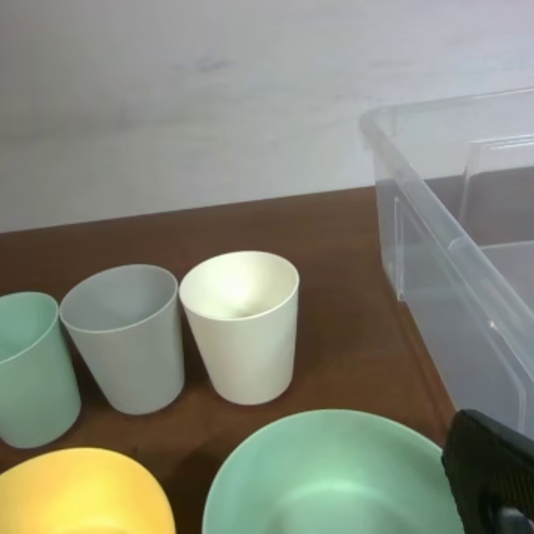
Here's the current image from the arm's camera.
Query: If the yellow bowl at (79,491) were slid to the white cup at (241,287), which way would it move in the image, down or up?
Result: Up
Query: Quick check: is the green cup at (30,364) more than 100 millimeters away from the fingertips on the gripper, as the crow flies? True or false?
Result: True
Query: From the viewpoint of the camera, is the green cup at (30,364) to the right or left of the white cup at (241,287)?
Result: Left
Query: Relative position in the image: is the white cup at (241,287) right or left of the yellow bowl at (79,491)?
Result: Right
